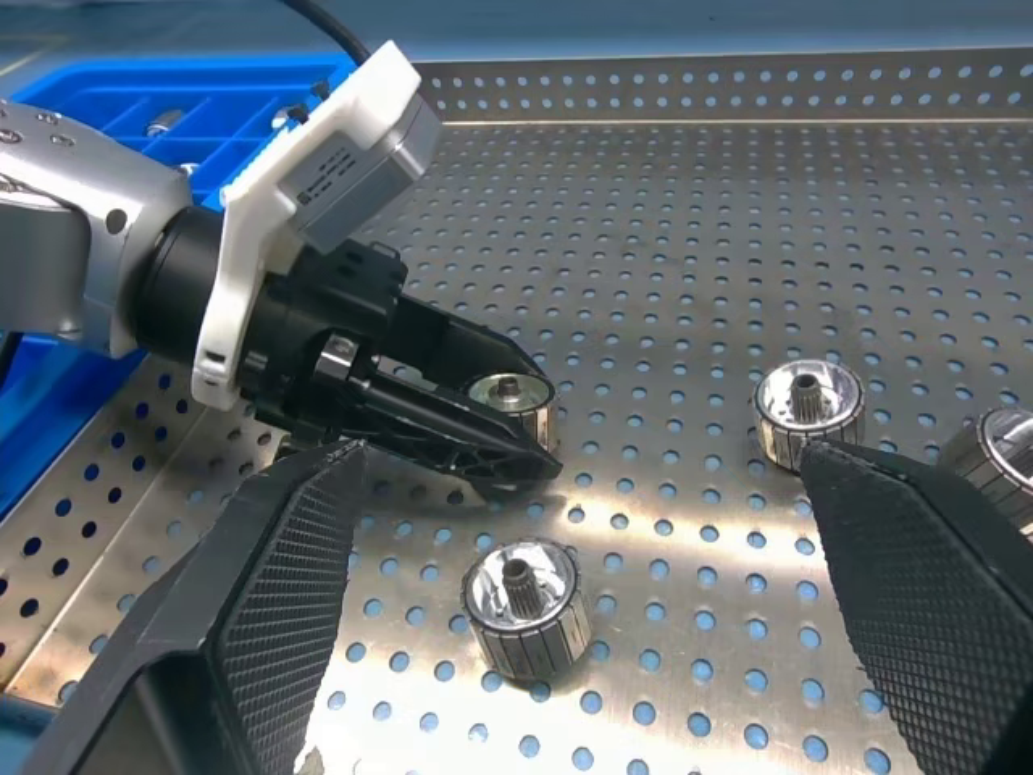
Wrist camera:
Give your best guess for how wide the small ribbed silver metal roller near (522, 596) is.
3.5 centimeters
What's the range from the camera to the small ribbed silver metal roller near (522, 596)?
19.0 centimeters
